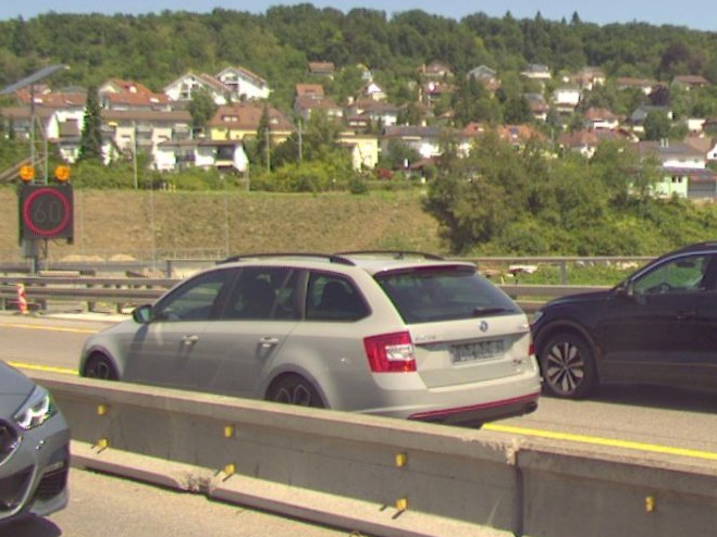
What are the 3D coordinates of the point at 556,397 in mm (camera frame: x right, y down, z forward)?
(1332, 840, 7153)

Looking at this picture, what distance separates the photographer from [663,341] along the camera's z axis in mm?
9726

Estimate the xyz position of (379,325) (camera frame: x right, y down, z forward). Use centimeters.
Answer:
(16, 36, 715)

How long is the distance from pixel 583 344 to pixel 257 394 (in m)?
2.36

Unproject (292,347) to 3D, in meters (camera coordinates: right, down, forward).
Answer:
(-0.43, 0.52, 7.64)

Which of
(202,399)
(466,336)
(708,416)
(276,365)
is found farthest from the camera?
(708,416)

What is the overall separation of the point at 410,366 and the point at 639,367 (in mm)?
3830

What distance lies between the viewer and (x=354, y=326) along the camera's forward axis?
23.9 ft

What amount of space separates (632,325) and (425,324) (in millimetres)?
3771

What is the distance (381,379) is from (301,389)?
2.55 feet

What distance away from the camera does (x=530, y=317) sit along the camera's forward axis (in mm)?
7156

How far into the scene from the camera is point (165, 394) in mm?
8930

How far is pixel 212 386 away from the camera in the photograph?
8453 mm

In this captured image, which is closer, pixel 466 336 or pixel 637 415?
pixel 466 336

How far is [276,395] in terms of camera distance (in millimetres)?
7783

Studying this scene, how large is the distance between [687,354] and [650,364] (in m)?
0.40

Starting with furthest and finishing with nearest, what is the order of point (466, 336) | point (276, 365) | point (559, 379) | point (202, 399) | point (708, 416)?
point (708, 416) > point (202, 399) > point (276, 365) > point (559, 379) > point (466, 336)

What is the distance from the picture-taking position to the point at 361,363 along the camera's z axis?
23.4 feet

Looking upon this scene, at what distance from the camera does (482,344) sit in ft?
22.5

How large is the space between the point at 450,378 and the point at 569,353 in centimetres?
110

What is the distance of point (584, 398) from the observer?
24.3 ft

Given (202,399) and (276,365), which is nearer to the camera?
(276,365)

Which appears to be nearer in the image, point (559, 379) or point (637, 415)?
point (559, 379)
